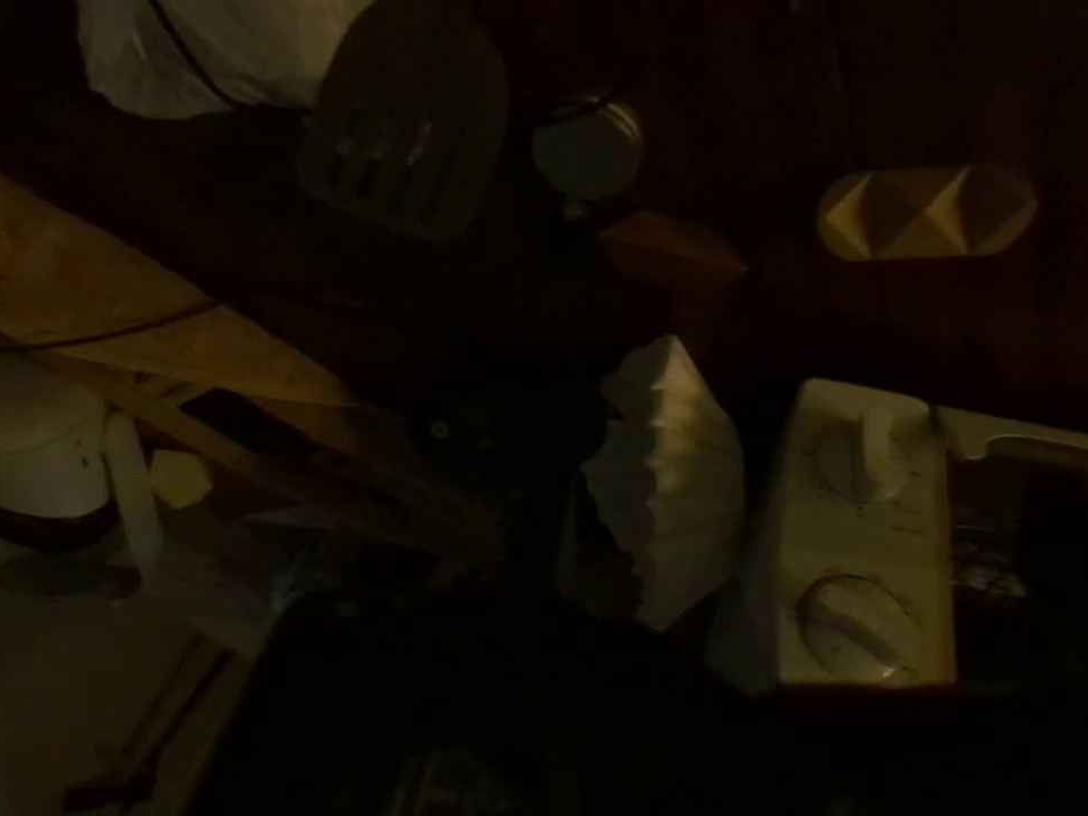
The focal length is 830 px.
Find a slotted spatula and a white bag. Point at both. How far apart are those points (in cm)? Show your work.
Slotted spatula: at (405, 125), depth ≈ 31.0 cm
White bag: at (224, 58), depth ≈ 29.5 cm
Gap across the image ≈ 6.3 cm
Depth gap = 31.0 - 29.5 = 1.5 cm
Distance = √(gap across the image² + depth gap²) = √(6.3² + 1.5²) = 6.5 cm
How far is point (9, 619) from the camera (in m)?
1.526
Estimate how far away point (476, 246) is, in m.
0.376
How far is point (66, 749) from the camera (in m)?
1.697
